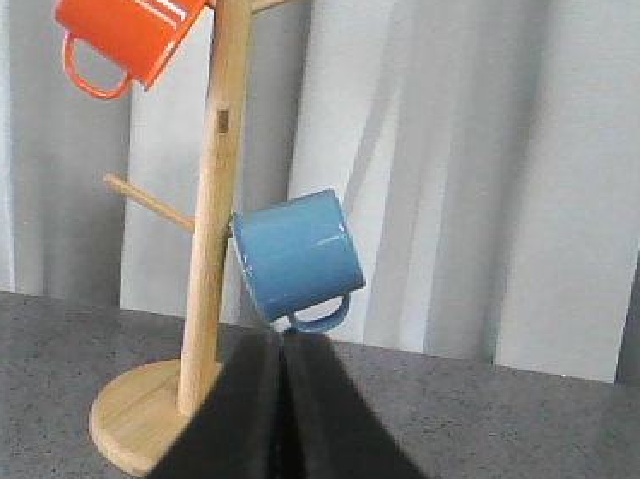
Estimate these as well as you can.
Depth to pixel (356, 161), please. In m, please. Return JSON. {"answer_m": 0.646}
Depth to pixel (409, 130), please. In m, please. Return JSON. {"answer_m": 0.633}
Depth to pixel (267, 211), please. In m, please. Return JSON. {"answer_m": 0.519}
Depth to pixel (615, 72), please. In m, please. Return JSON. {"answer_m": 0.594}
